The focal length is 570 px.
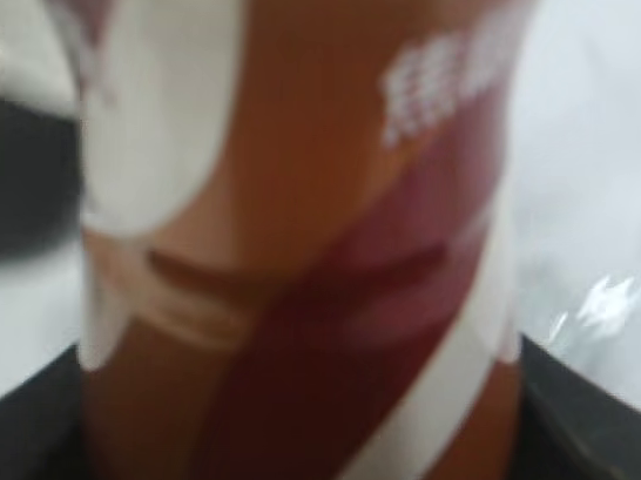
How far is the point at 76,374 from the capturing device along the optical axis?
0.278ft

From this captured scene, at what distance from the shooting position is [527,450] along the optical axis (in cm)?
7.4

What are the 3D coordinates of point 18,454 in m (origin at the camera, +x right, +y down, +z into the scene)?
(-0.034, 0.024, 0.066)

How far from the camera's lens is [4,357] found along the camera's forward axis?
0.572 feet

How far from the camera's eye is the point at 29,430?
71 mm

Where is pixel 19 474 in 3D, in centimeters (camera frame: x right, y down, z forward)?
(-3.2, 2.5, 6.2)

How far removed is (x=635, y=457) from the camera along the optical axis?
0.07 metres

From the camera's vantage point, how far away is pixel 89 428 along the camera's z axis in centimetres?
7.4

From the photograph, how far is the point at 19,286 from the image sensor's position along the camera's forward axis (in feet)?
0.60

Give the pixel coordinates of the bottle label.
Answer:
(282, 232)

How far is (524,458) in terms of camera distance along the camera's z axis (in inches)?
2.97
